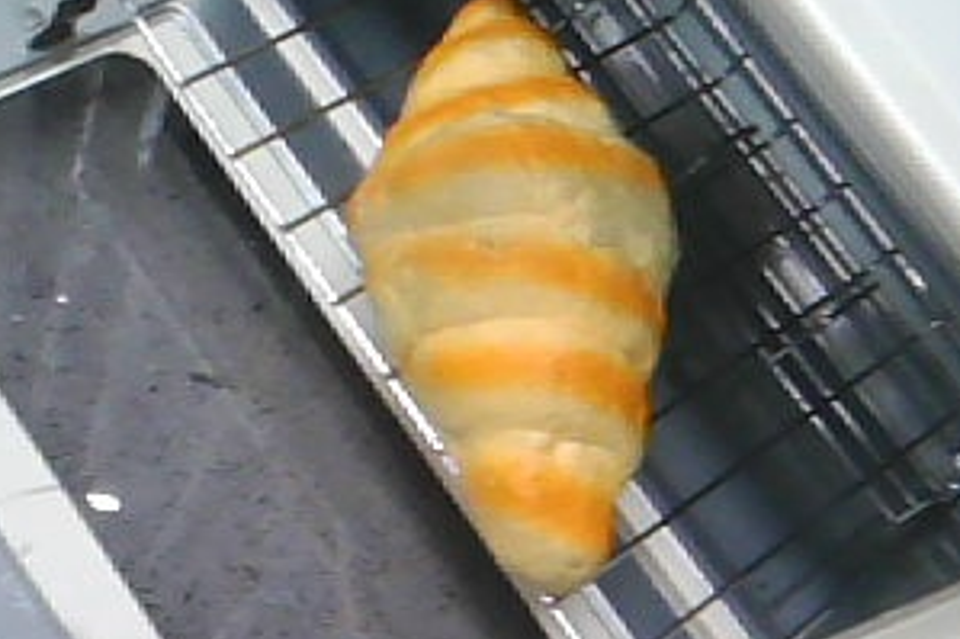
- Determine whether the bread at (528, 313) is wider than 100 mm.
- No.
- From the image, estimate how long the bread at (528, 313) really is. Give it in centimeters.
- 11.9 cm.
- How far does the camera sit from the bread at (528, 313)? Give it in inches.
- 14.0 in.
